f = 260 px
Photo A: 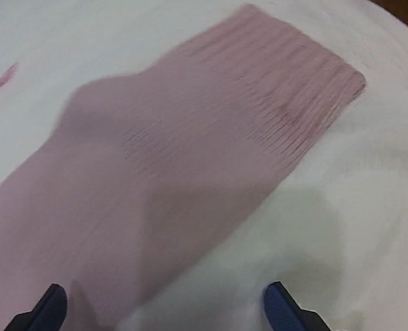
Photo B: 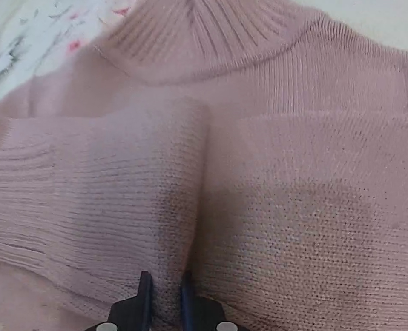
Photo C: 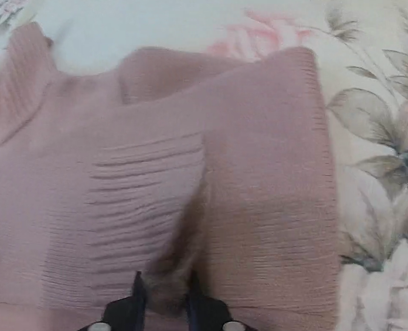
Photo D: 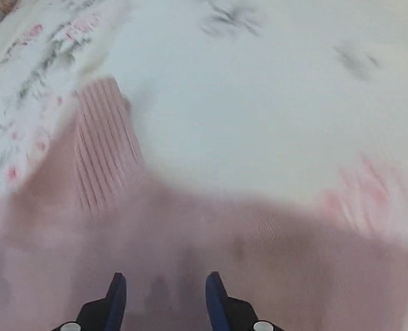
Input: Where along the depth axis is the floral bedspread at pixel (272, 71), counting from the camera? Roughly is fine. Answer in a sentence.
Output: The floral bedspread at pixel (272, 71) appears at a camera distance of 233 millimeters.
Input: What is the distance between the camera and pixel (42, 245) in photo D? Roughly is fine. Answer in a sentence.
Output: Measured from the camera, pixel (42, 245) in photo D is 209 millimeters away.
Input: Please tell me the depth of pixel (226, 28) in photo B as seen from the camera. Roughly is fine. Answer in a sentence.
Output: Pixel (226, 28) in photo B appears at a camera distance of 151 millimeters.
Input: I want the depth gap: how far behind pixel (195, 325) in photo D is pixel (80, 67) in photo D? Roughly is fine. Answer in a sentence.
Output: The front-to-back separation from pixel (195, 325) in photo D back to pixel (80, 67) in photo D is 197 millimeters.
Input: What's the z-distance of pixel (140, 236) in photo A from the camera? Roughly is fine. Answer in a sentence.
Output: Pixel (140, 236) in photo A sits 117 millimeters from the camera.
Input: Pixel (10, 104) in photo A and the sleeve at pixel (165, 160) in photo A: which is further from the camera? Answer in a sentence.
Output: Of the two, pixel (10, 104) in photo A and the sleeve at pixel (165, 160) in photo A, the farther is pixel (10, 104) in photo A.
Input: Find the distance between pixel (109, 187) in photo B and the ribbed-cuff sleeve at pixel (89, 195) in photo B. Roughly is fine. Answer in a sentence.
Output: Measured in 3D, the distance from pixel (109, 187) in photo B to the ribbed-cuff sleeve at pixel (89, 195) in photo B is 15 millimeters.
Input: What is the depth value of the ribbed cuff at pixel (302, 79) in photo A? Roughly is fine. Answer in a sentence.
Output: The depth at the ribbed cuff at pixel (302, 79) in photo A is 138 millimeters.
